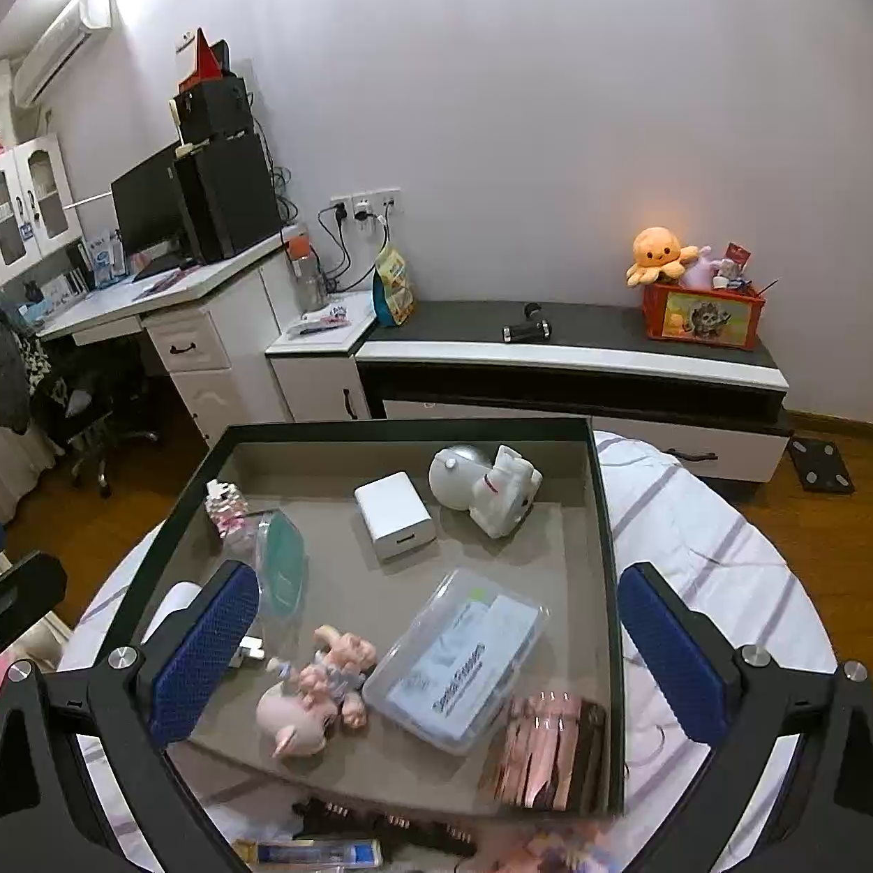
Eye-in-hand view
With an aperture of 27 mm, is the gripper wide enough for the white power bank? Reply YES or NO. NO
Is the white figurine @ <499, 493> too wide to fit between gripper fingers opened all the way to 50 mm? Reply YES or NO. YES
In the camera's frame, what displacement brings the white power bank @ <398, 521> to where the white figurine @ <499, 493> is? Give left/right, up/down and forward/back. right by 60 mm / up by 19 mm / back by 17 mm
